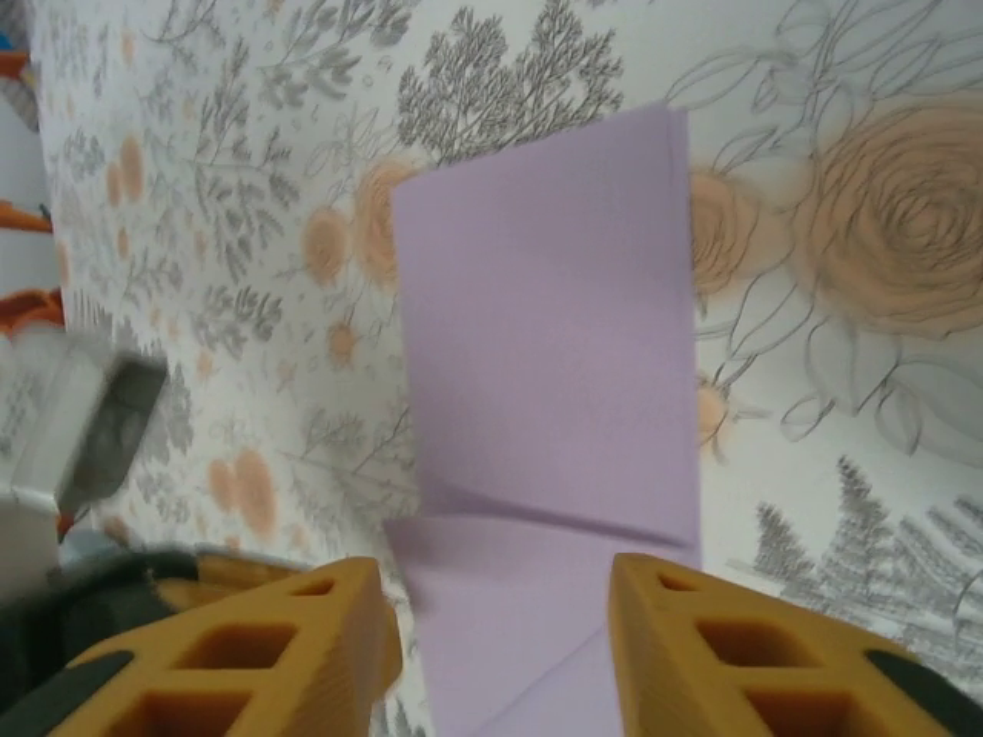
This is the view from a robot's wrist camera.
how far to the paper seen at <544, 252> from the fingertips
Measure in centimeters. 9.2
